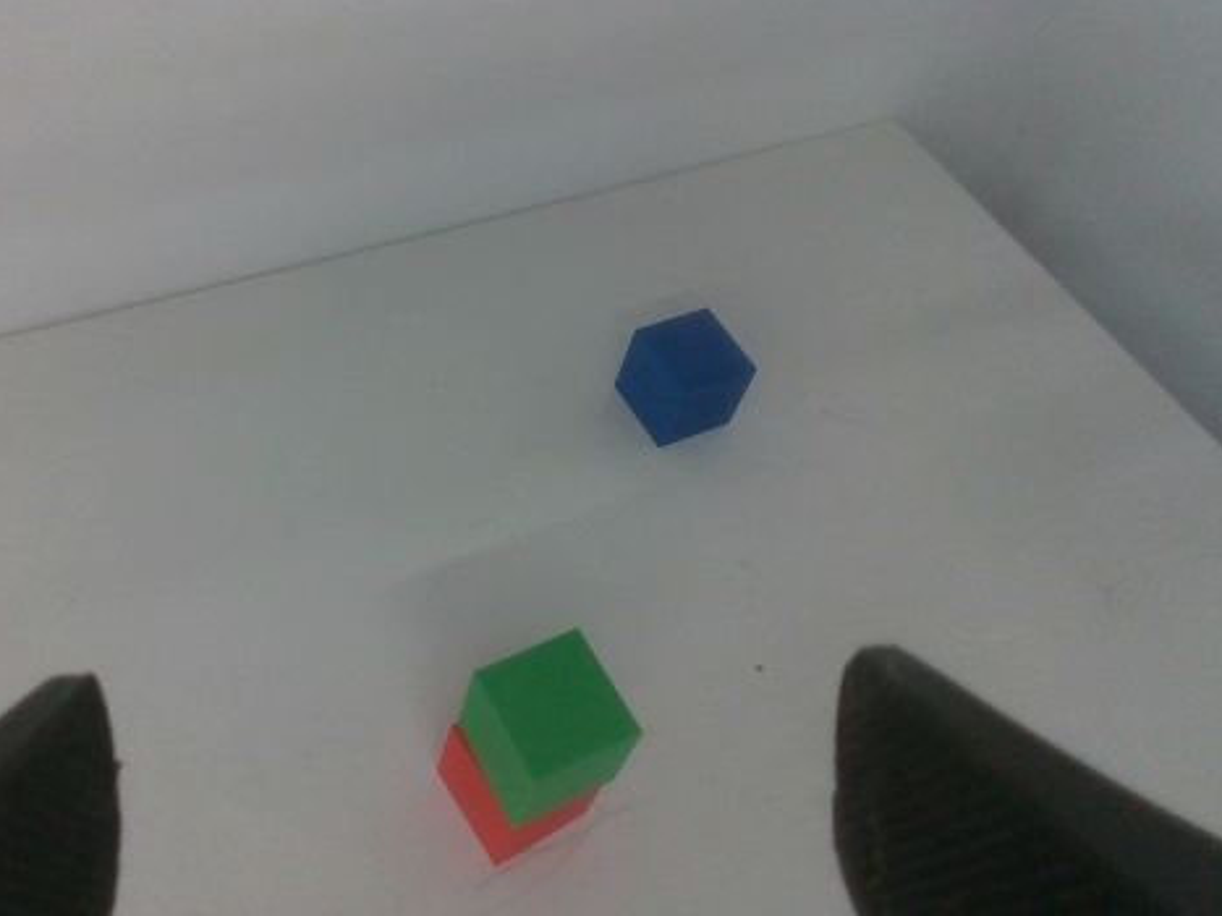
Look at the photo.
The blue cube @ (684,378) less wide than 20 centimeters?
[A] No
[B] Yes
[B]
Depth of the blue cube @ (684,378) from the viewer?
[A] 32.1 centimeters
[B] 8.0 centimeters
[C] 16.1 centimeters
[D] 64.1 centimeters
[D]
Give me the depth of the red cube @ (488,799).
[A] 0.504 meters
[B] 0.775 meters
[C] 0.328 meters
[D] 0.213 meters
[A]
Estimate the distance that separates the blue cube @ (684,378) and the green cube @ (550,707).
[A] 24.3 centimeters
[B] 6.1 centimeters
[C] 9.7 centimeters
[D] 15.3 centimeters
[A]
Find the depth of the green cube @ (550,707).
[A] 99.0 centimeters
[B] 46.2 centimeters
[B]
